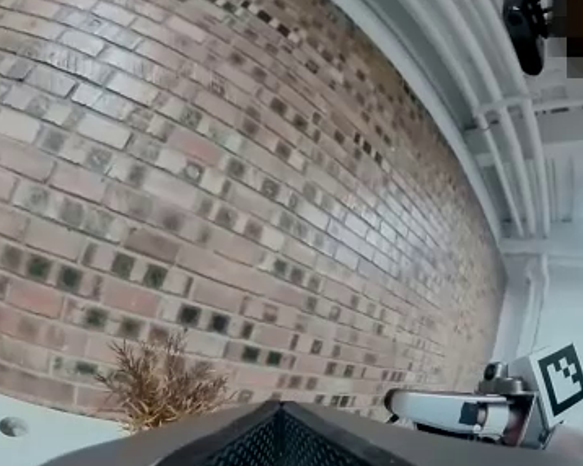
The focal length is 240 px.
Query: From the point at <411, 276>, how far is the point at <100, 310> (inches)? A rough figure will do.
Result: approx. 44 inches
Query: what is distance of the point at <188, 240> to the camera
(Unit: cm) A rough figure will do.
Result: approx. 51 centimeters
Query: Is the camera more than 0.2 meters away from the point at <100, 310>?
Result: yes
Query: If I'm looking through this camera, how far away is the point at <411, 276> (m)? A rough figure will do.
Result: approx. 1.03 meters
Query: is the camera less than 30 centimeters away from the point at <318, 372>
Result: no
